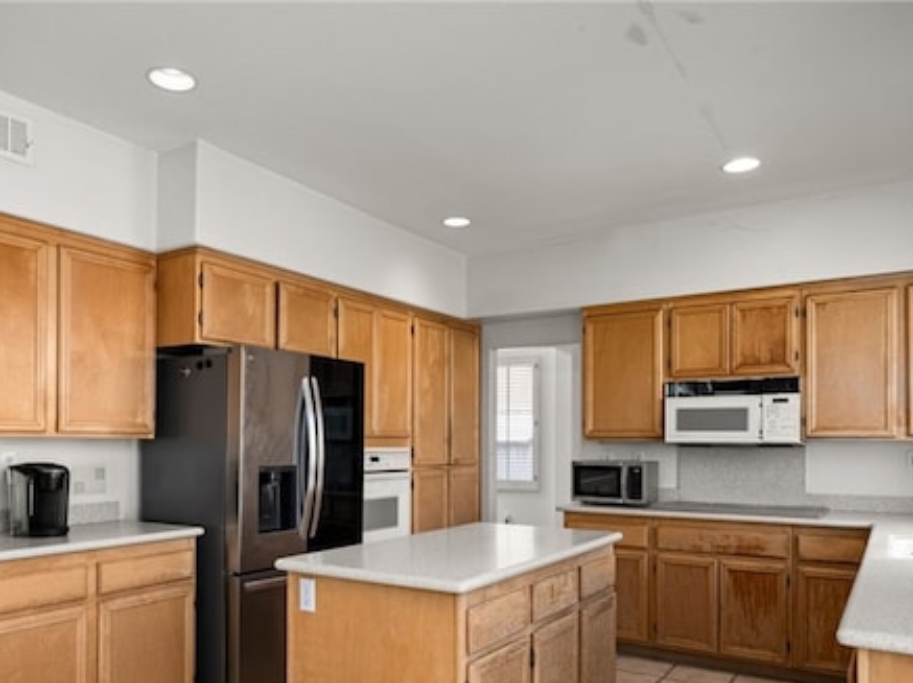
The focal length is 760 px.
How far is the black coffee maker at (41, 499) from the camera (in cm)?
315.6
